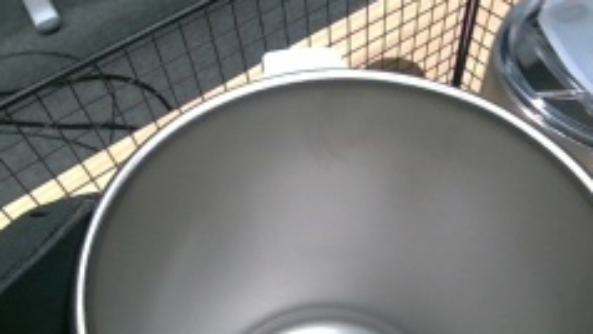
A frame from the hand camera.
For the open steel cup @ (362, 277) versus the surface at (521, 330), closer to the camera is the surface at (521, 330).
Between the surface at (556, 53) and the surface at (68, 292), the one that lies farther from the camera is the surface at (556, 53).
Of the surface at (58, 66) and the surface at (492, 330), the camera is closer to the surface at (492, 330).
